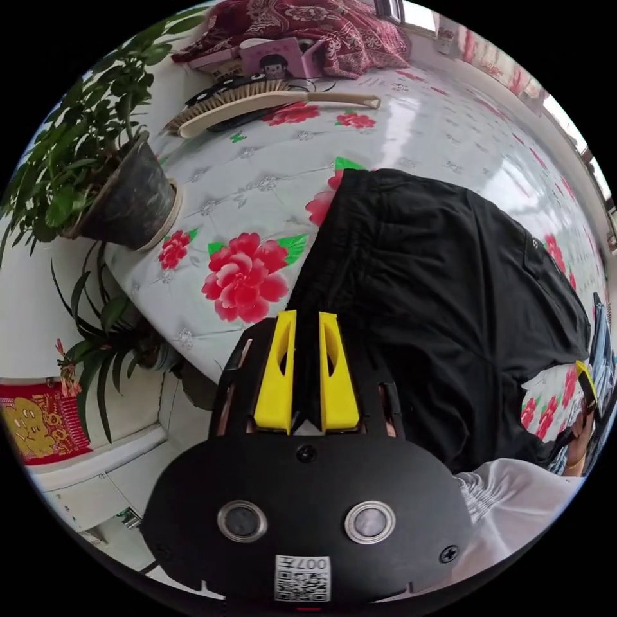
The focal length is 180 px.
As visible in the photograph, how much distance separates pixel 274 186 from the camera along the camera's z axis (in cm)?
24.6

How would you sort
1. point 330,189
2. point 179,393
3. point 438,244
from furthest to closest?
point 179,393 > point 330,189 > point 438,244

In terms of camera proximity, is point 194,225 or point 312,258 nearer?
point 312,258

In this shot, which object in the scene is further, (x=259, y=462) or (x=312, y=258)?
(x=312, y=258)

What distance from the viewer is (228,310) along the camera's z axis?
9.13 inches

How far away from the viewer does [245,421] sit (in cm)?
5.8

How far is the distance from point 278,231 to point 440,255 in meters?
0.222

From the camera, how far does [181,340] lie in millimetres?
239

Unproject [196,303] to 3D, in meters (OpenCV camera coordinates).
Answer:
(-0.170, -0.016, 0.240)

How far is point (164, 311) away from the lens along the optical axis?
24.9cm

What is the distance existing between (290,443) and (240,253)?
0.825ft

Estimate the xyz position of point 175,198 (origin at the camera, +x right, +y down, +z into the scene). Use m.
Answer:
(-0.258, -0.221, 0.248)

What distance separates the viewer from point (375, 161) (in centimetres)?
22.8

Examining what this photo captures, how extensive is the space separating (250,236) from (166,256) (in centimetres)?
17.8

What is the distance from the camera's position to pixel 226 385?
72 mm

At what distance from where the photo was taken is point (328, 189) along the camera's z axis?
0.233 metres

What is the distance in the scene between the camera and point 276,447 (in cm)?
4.7

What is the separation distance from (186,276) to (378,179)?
1.071 ft

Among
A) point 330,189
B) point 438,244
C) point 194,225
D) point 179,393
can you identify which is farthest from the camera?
point 179,393

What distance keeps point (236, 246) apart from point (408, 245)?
238mm

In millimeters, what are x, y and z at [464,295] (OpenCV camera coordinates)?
(199, -24, 182)

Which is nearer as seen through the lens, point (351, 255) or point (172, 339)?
point (351, 255)

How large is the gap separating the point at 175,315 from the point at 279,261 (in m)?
0.192
